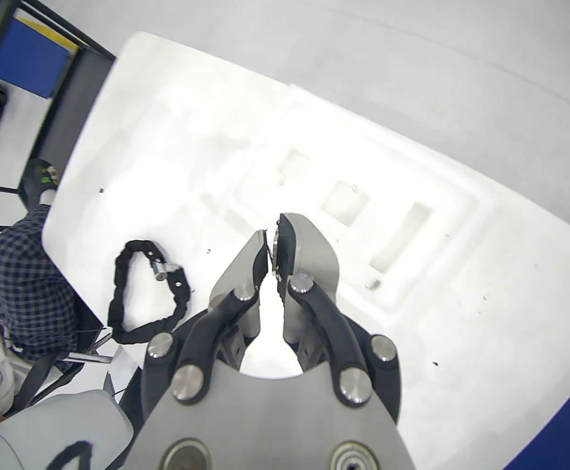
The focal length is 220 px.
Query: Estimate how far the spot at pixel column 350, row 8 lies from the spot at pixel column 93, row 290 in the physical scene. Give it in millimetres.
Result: Around 1438 mm
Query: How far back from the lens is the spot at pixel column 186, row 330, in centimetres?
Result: Around 7.9 cm
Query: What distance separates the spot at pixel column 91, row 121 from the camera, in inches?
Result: Around 19.3 in
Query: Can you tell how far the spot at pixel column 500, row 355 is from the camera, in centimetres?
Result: Around 27.5 cm
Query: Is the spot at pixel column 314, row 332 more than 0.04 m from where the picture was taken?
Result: Yes
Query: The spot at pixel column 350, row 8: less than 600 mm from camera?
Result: No
